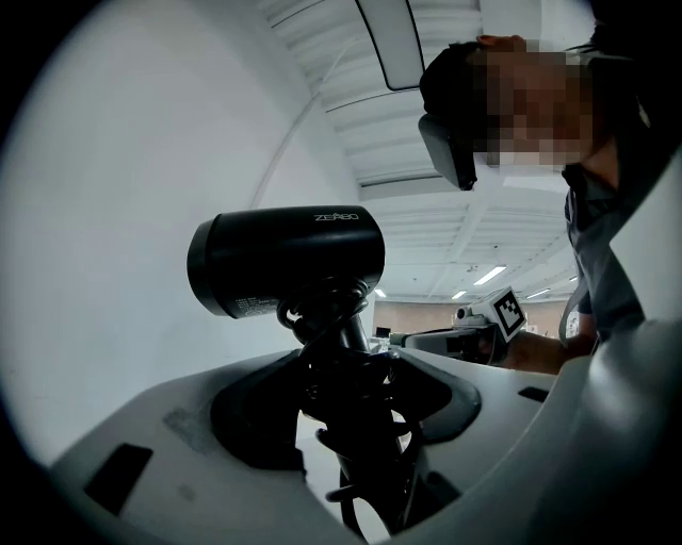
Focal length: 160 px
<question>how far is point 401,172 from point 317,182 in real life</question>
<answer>Approximately 0.84 m</answer>
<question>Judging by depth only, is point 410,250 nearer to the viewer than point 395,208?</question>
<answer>No</answer>
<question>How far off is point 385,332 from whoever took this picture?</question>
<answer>Approximately 4.13 m</answer>
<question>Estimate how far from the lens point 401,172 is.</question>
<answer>Approximately 1.21 m</answer>
